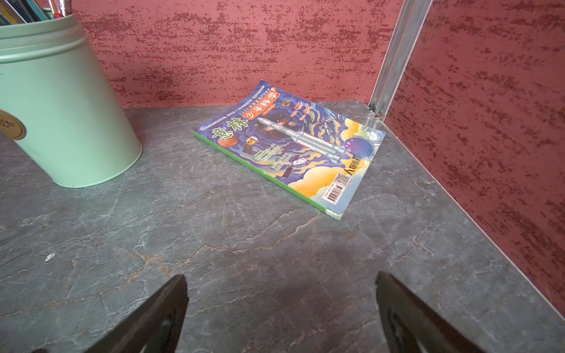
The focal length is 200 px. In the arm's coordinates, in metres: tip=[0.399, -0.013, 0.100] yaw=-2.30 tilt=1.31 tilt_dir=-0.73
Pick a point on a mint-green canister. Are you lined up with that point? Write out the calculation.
Mint-green canister: at (59, 102)
Where the gripper would land if lowered straight down: (278, 334)
Offset right in the image ~ -0.216 m
Offset up in the image ~ 0.145 m
Image right, in the arm's axes = (cos(yaw), sin(yaw)) = (cos(-2.30), sin(-2.30)) = (-0.666, -0.746)
Image up, in the arm's axes = (-sin(yaw), cos(yaw)) = (0.746, -0.666)
Move = offset right * image right + offset up * image up = -0.216 * (-0.666, -0.746) + 0.145 * (0.746, -0.666) = (0.252, 0.065) m
Goal = tip + move = (0.399, -0.013) + (0.252, 0.065) = (0.651, 0.052) m
Length of the move = sqrt(0.252**2 + 0.065**2) = 0.260 m
Lined up (within 0.02 m)? 0.260 >= 0.02, so no
